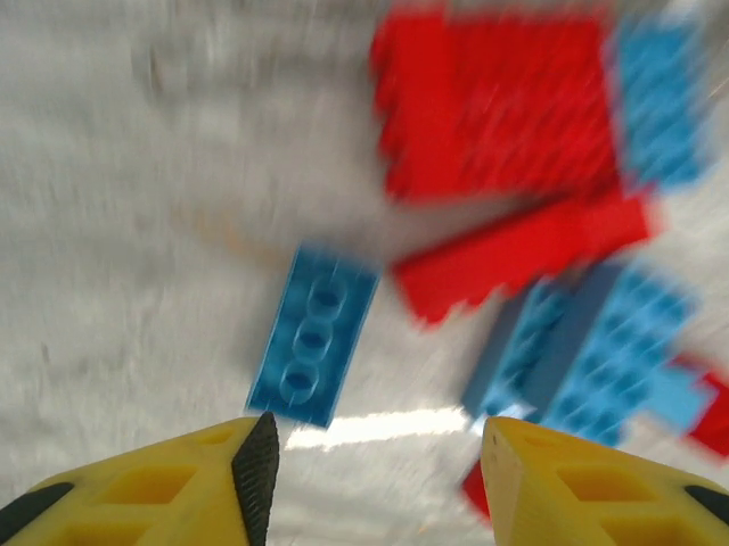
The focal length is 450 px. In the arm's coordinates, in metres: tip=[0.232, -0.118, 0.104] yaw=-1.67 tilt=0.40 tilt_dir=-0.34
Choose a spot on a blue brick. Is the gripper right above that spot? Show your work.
Blue brick: at (330, 289)
Where the gripper would land: (357, 360)
Gap right in the image ≈ -0.009 m
Gap up in the image ≈ 0.025 m
Image right, in the arm's axes = (cos(yaw), sin(yaw)) = (cos(-1.67), sin(-1.67)) = (-0.099, -0.995)
Image up, in the arm's axes = (-sin(yaw), cos(yaw)) = (0.995, -0.099)
Move = gap right · image right + gap up · image up = -0.009 · (-0.099, -0.995) + 0.025 · (0.995, -0.099) = (0.026, 0.006) m
Goal = tip + move = (0.232, -0.118) + (0.026, 0.006) = (0.258, -0.112) m
Length of the move = √(0.026² + 0.006²) = 0.027 m
Lined up (within 0.02 m)? 0.027 ≥ 0.02, so no
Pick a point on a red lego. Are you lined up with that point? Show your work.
Red lego: at (492, 101)
Where the gripper would land: (357, 360)
Gap right in the image ≈ 0.049 m
Gap up in the image ≈ 0.092 m
Image right, in the arm's axes = (cos(yaw), sin(yaw)) = (cos(-1.67), sin(-1.67)) = (-0.099, -0.995)
Image up, in the arm's axes = (-sin(yaw), cos(yaw)) = (0.995, -0.099)
Move = gap right · image right + gap up · image up = 0.049 · (-0.099, -0.995) + 0.092 · (0.995, -0.099) = (0.087, -0.058) m
Goal = tip + move = (0.232, -0.118) + (0.087, -0.058) = (0.319, -0.176) m
Length of the move = √(0.087² + (-0.058)²) = 0.105 m
Lined up (within 0.02 m)? 0.105 ≥ 0.02, so no
